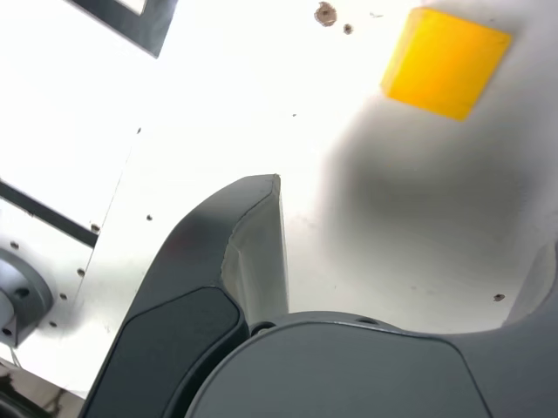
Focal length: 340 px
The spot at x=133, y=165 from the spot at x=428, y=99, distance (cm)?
Approximately 20.7 centimetres.
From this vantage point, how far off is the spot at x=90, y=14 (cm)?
It's 21.0 centimetres away.
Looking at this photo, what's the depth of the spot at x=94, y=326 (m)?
0.374 metres from the camera.
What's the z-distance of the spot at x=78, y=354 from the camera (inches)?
Roughly 16.1 inches.
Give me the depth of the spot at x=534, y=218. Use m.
Looks like 0.221 metres.
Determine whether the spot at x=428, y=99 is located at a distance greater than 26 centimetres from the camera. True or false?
False
